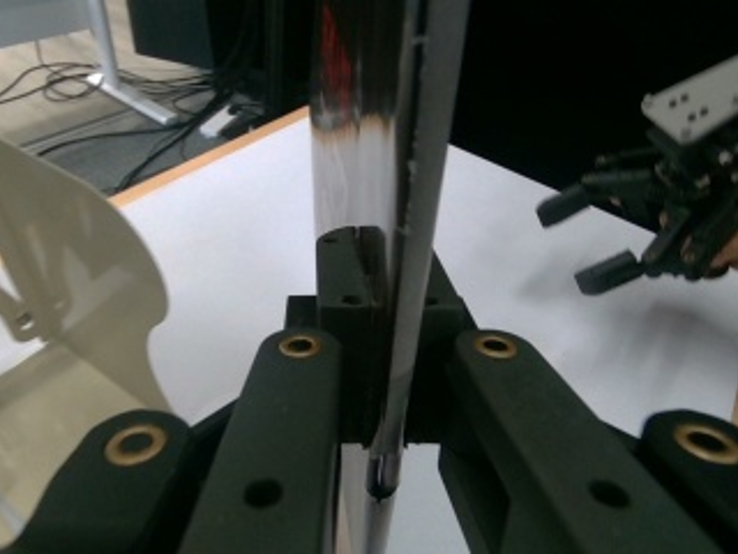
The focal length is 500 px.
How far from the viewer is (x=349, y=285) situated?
0.298 feet

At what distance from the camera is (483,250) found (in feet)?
1.57

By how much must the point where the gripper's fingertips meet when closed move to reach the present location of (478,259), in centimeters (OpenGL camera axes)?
(9.7, 2.2, -35.4)

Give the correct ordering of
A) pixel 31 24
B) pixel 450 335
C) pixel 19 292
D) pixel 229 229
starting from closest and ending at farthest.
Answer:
1. pixel 450 335
2. pixel 19 292
3. pixel 229 229
4. pixel 31 24

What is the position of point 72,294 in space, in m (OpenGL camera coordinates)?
(-0.168, -0.010, -0.271)

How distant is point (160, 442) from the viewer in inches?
2.34

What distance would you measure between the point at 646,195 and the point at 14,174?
15.93 inches

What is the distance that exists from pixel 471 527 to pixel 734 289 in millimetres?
532

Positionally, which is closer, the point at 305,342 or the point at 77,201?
the point at 305,342

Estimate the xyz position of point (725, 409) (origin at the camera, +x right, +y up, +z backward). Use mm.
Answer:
(262, -98, -385)

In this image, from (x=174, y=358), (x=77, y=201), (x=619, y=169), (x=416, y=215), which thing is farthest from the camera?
(x=619, y=169)

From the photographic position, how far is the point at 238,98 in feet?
6.47

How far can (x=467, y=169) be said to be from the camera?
579 mm

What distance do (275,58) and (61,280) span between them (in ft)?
4.86

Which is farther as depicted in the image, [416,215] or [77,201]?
[77,201]

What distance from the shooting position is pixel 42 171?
20.8cm

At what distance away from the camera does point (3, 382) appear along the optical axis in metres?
0.30

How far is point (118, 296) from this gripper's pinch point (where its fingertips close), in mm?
179

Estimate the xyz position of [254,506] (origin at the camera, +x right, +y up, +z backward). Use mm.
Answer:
(-12, -24, -52)

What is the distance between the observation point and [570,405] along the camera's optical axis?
6.6 cm

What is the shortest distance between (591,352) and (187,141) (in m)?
1.67

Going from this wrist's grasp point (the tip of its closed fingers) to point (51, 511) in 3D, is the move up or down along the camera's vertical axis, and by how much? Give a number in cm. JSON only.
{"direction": "down", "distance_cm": 1.7}

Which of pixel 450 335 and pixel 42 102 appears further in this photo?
pixel 42 102

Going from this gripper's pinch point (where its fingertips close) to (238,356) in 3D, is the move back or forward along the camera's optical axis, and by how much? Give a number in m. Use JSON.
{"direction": "forward", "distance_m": 0.237}

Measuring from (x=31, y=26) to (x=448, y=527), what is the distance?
1.99 m

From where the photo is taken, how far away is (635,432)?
35.7 centimetres

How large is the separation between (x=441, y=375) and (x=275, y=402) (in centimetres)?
3.3
